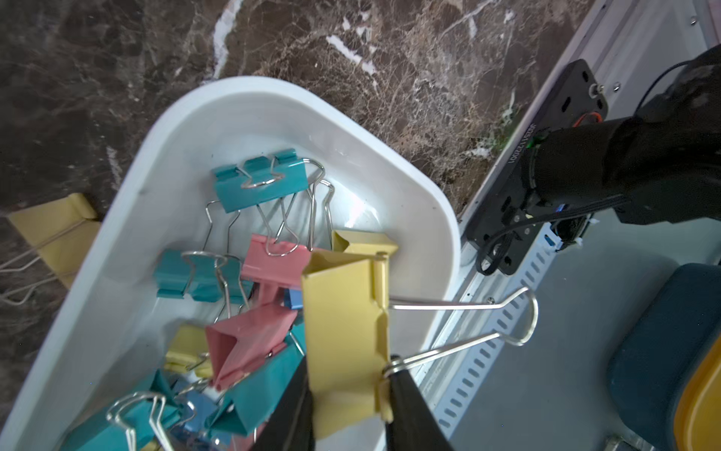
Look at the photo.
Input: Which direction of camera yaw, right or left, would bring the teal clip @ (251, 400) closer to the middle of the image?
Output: Left.
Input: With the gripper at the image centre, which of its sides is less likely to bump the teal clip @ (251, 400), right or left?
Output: Right.
